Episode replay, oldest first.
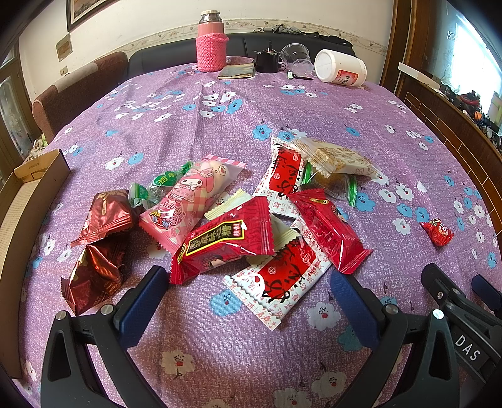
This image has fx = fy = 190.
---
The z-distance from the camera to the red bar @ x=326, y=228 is 10.9 cm.
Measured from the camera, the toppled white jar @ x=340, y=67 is 29.3 cm away.
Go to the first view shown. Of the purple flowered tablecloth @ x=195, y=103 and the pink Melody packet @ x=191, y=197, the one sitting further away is the purple flowered tablecloth.
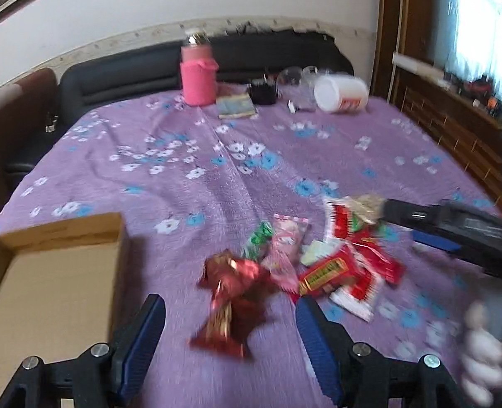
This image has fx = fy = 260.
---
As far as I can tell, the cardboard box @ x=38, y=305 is 18.0 cm from the camera.
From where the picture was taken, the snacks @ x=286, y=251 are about 22.6 cm away.
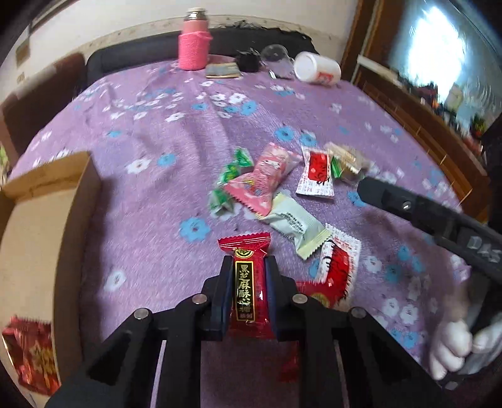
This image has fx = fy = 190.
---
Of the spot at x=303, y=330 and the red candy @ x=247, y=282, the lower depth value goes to the spot at x=303, y=330.
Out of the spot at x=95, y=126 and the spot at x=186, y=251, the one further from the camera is the spot at x=95, y=126.
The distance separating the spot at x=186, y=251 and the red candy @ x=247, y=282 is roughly 5.6 cm.
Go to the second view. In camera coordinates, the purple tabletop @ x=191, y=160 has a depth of 37.1 cm.
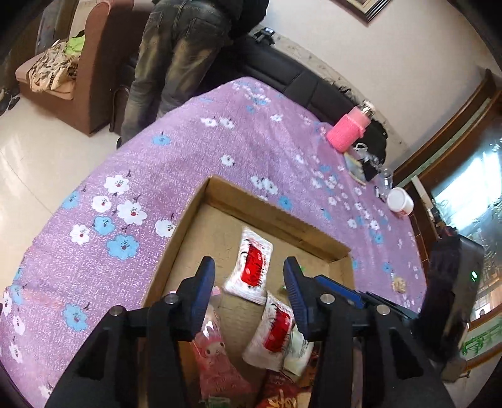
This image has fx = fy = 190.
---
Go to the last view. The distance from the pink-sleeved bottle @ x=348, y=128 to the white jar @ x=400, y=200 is 30.4 cm.
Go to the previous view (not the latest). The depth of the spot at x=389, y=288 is 13.1 cm.
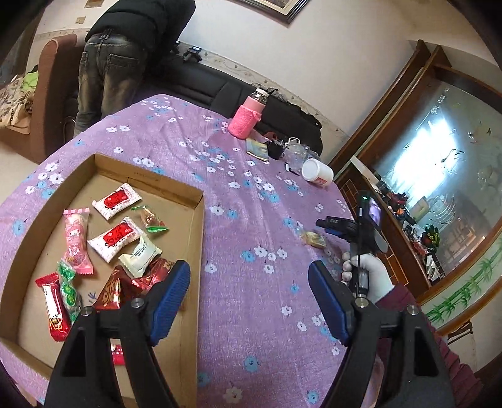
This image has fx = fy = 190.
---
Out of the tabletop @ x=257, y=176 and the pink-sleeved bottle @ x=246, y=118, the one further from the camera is the pink-sleeved bottle.
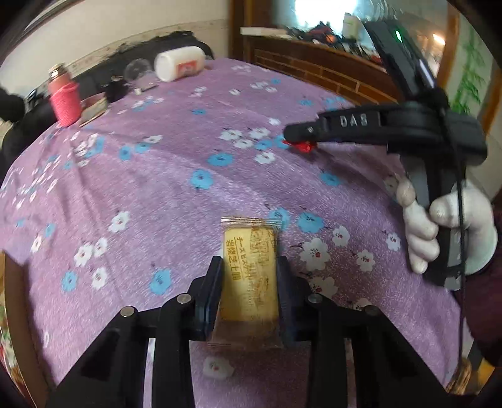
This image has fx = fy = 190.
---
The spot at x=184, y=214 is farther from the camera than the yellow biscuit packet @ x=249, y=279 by 4.7 cm.
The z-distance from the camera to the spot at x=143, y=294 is 11.6 cm.
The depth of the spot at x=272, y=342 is 9.5 cm.
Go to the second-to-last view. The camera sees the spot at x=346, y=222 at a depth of 32.8 cm.
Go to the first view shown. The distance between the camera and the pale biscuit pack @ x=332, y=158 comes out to 12.7 cm.
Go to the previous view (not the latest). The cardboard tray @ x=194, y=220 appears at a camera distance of 29.0 cm.
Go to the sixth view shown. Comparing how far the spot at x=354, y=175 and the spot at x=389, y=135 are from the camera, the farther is the spot at x=354, y=175.
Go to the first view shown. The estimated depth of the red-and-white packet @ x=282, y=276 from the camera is 10.1 cm.
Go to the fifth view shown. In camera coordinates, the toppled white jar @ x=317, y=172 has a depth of 64.0 cm.
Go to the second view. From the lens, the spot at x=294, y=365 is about 16.8 cm away.
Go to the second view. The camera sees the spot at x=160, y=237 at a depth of 26.4 cm.
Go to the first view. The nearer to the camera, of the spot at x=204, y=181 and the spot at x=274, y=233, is the spot at x=274, y=233.
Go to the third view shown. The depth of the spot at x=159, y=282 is 11.7 cm.
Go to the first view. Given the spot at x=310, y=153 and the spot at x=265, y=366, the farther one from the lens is the spot at x=310, y=153.
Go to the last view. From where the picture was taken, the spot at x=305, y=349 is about 9.8 cm away.
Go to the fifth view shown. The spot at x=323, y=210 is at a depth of 59.4 cm.
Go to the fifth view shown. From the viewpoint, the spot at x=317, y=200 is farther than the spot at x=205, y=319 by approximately 42.3 cm.
